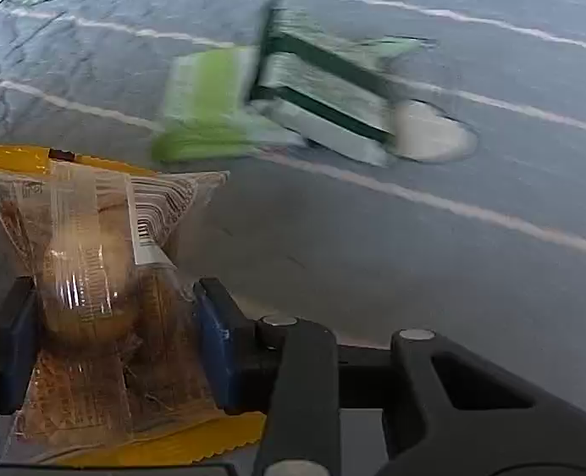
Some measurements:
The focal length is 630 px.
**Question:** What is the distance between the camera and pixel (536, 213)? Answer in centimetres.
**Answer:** Depth: 19.6 cm.

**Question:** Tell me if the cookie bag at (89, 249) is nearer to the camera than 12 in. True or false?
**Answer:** true

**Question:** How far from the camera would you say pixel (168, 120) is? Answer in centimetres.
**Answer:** About 23.5 cm from the camera.

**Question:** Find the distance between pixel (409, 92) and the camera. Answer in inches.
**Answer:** The depth is 9.4 in.

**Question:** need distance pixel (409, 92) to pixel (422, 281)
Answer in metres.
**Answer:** 0.089 m

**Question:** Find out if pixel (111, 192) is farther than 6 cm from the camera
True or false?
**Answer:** true

